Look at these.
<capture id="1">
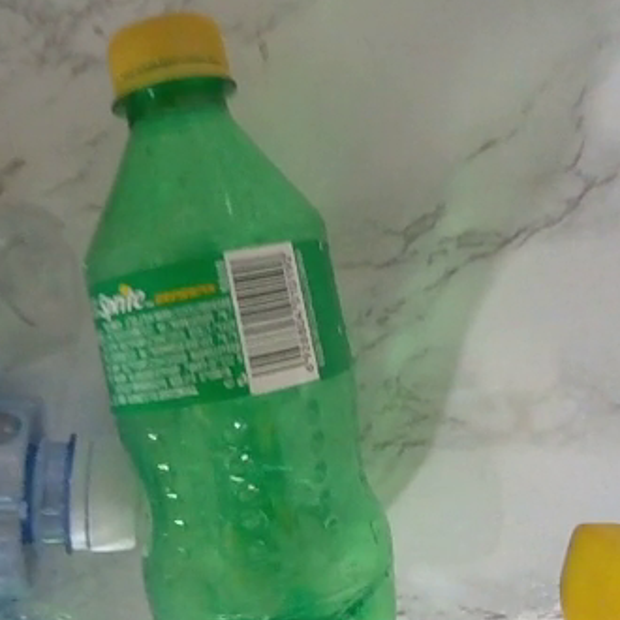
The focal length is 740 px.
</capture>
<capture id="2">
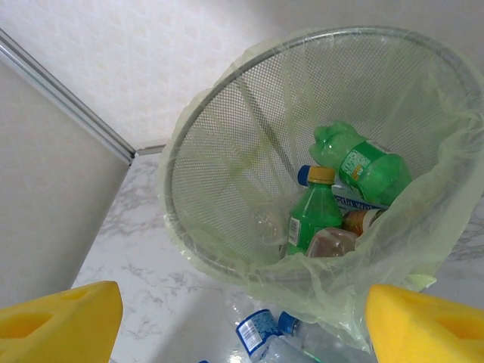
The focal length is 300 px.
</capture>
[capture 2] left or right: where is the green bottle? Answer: right
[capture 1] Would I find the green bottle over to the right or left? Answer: left
